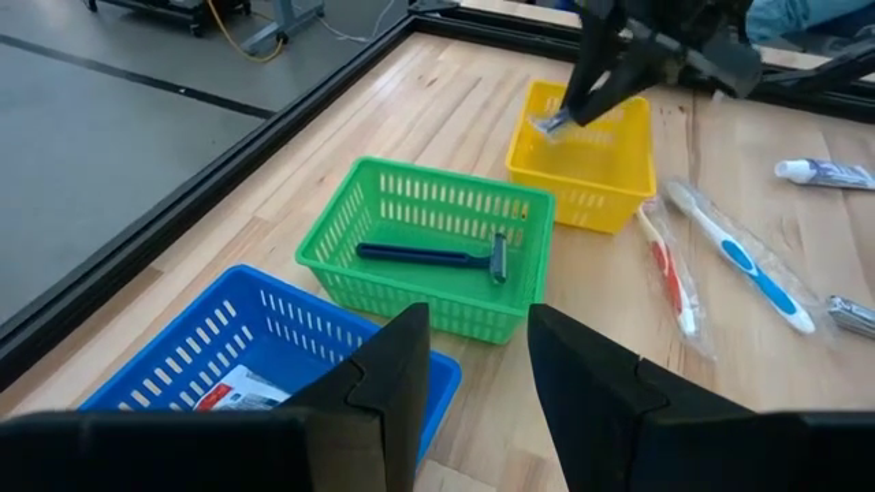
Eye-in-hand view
<question>Is the blue bin located at 205,362 still farther away than 0.08 m along the line the tool tip is pointing?
A: Yes
B: No</question>
<answer>A: Yes</answer>
<question>Is the small packet located at 241,397 left or right of the robot hand?
A: right
B: left</question>
<answer>B: left</answer>
<question>Tell me whether the jaws would still fall short of the small packet located at 241,397 once pushed 0.059 m along their axis.
A: No
B: Yes</question>
<answer>B: Yes</answer>
<question>what's the in-plane offset to the blue bin located at 205,362 from the tool tip's line
A: right: 0.148 m, then down: 0.094 m
B: right: 0.148 m, then up: 0.094 m
C: left: 0.148 m, then down: 0.094 m
D: left: 0.148 m, then up: 0.094 m</question>
<answer>C: left: 0.148 m, then down: 0.094 m</answer>
<question>how far is the small packet located at 241,397 off the gripper line vertically in the hand cam
A: down: 0.114 m
B: up: 0.114 m</question>
<answer>A: down: 0.114 m</answer>
<question>can u tell if the blue razor located at 431,256 is left or right of gripper
A: right
B: left</question>
<answer>B: left</answer>
